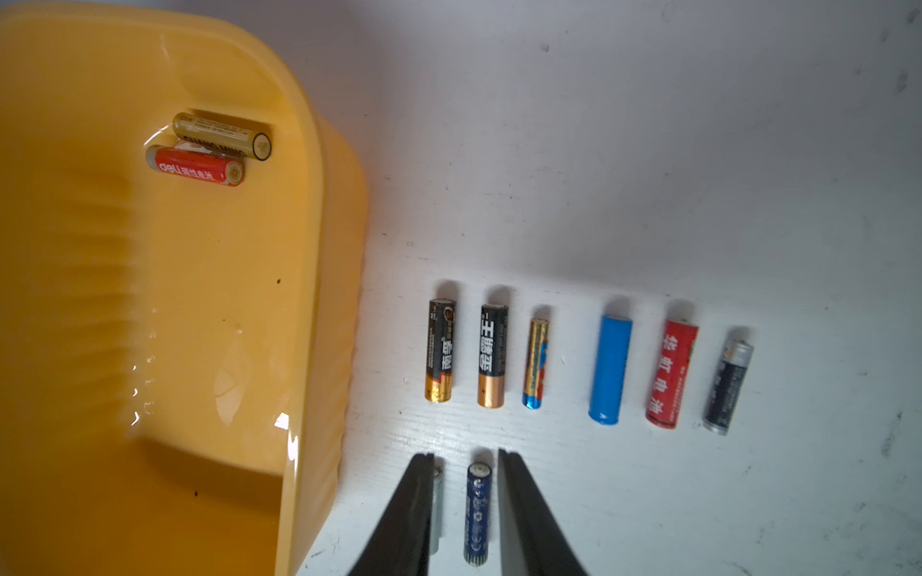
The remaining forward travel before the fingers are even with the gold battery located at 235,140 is 11.3 cm.
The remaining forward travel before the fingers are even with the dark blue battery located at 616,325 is 6.5 cm.
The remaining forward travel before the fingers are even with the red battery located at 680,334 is 6.1 cm.
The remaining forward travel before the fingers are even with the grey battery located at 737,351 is 5.9 cm.
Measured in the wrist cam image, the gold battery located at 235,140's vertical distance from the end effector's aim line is 7.7 cm up.
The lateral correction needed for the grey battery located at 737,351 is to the right.
